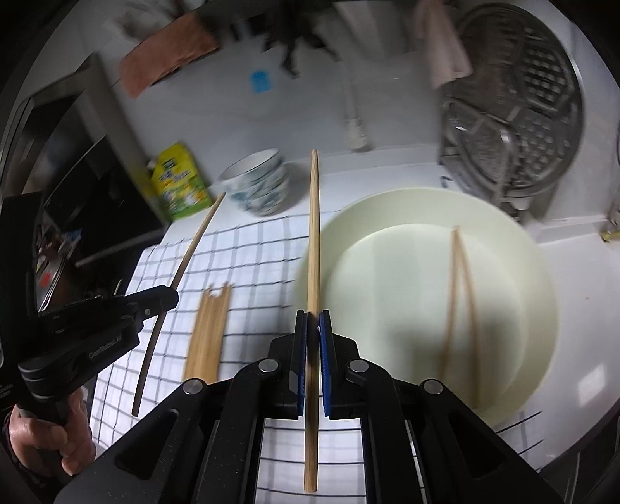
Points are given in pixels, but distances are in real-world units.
pixel x=163, y=348 to pixel x=236, y=108 dist	45.8 centimeters
pixel x=398, y=223 to pixel x=438, y=390 dist	28.8 centimeters
pixel x=408, y=108 to pixel x=507, y=305 dist	40.0 centimeters
pixel x=438, y=390 or pixel x=507, y=305 in front	Pixel x=438, y=390
pixel x=408, y=108 camera range	37.4 centimeters
pixel x=163, y=348 distance to camera	30.9 centimeters
